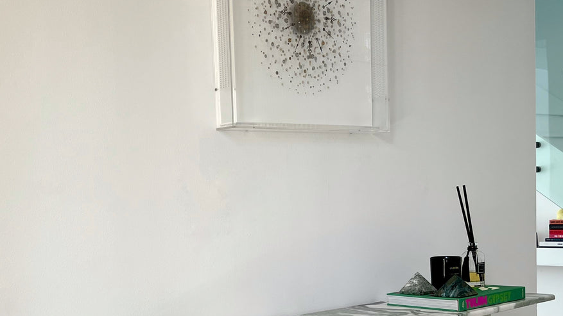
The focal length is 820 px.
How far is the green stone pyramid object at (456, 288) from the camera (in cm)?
226.4
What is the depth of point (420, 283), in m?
2.330
